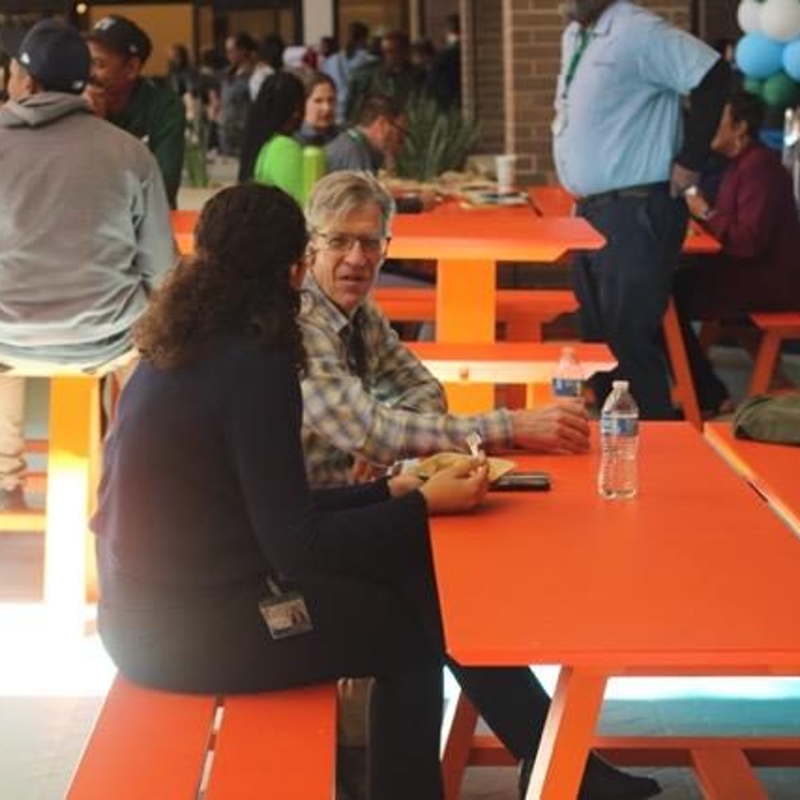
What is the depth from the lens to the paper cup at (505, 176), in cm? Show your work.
Edges: (506, 154), (506, 194)
Physical size parallel to the image plane ≈ 18.1 cm
Apparent size = 194 - 154 = 40 px
Focal length ≈ 2080 px
Depth = focal length × physical size / apparent size = 2080 × 18.1 / 40 = 941.2 cm
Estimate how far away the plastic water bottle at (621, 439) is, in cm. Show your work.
Edges: (620, 380), (617, 499)
Physical size parallel to the image plane ≈ 20.2 cm
Apparent size = √((620 - 617)² + (499 - 380)²) = 119 px
Depth = focal length × physical size / apparent size = 2080 × 20.2 / 119 = 353.1 cm
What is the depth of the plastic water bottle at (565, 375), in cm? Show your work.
Edges: (570, 347), (565, 399)
Physical size parallel to the image plane ≈ 10.7 cm
Apparent size = √((570 - 565)² + (399 - 347)²) = 52 px
Depth = focal length × physical size / apparent size = 2080 × 10.7 / 52 = 428.0 cm
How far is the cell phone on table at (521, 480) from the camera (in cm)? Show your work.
Edges: (492, 481), (551, 481)
Physical size parallel to the image plane ≈ 9.9 cm
Apparent size = 551 - 492 = 59 px
Depth = focal length × physical size / apparent size = 2080 × 9.9 / 59 = 349.0 cm
